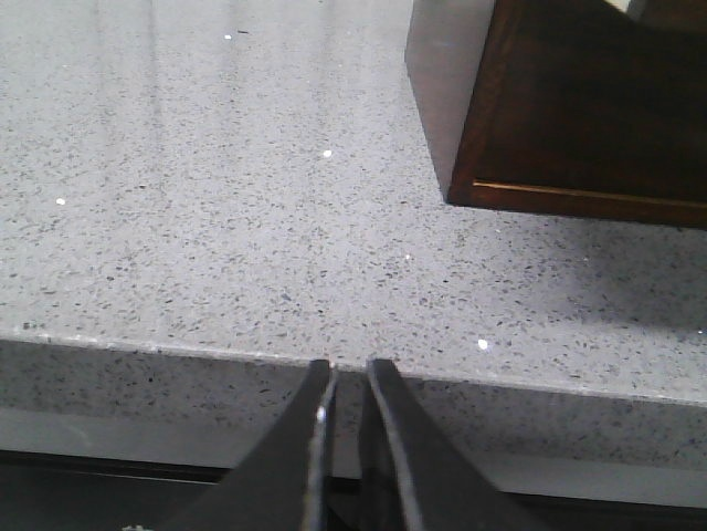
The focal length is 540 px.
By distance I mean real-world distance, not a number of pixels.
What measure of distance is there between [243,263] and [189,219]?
0.136 ft

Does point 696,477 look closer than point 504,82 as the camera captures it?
Yes

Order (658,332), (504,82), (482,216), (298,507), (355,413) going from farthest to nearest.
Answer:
1. (482,216)
2. (504,82)
3. (658,332)
4. (355,413)
5. (298,507)

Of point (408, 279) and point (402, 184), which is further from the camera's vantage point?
point (402, 184)

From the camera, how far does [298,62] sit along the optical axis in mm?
456

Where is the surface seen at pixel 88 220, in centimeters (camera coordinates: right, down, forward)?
(-11.7, -1.0, 24.2)

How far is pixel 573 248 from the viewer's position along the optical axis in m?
0.27

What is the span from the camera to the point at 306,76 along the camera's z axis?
43.0 centimetres

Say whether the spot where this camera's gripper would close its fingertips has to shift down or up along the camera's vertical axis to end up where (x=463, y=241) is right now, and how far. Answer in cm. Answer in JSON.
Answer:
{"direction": "up", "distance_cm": 3.4}

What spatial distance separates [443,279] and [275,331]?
78 millimetres

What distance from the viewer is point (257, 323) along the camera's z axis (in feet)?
0.66

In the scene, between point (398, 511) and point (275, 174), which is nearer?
point (398, 511)

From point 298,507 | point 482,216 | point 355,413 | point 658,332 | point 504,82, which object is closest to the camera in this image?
point 298,507

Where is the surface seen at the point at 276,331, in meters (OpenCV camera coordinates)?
(-0.028, 0.032, 0.200)

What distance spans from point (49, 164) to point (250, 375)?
170 millimetres

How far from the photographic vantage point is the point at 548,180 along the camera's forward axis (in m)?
0.28

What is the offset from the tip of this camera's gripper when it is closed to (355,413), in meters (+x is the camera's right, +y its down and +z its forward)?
(0.001, 0.027, 0.078)

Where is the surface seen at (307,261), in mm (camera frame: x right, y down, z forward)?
(-20, 8, 236)

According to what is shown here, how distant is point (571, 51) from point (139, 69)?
303 mm

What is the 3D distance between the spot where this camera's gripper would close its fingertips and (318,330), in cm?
8.7

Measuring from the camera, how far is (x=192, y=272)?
0.22 metres

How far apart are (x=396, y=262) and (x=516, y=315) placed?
5.5 centimetres

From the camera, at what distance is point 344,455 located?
204 mm

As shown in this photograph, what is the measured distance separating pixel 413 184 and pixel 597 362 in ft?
0.45

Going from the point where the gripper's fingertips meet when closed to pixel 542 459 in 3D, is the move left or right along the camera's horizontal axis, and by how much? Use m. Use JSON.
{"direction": "right", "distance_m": 0.073}

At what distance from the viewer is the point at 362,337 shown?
0.662 feet

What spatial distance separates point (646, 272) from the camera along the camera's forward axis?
9.96 inches
